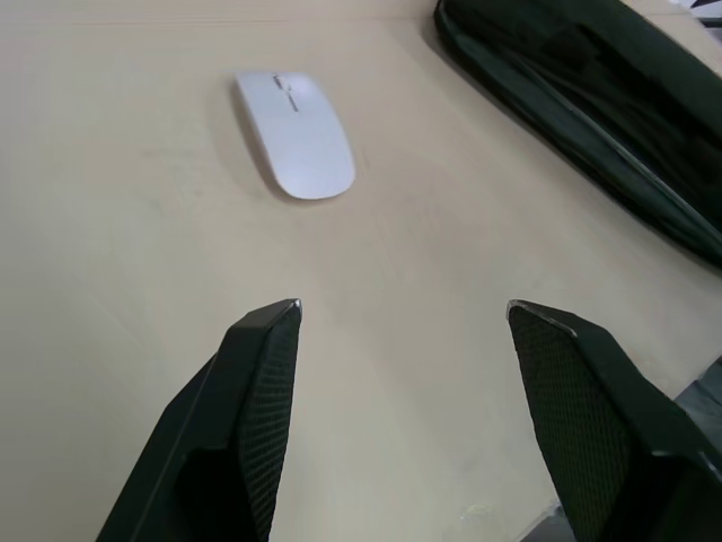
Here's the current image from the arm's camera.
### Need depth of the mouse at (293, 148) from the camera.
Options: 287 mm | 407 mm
287 mm

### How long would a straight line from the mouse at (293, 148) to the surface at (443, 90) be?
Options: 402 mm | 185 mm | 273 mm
185 mm

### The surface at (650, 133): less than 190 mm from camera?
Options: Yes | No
No

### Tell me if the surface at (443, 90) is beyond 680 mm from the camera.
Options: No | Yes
No

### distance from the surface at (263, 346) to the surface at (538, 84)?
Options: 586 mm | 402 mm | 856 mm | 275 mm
402 mm

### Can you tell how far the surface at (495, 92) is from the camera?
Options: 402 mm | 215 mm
402 mm

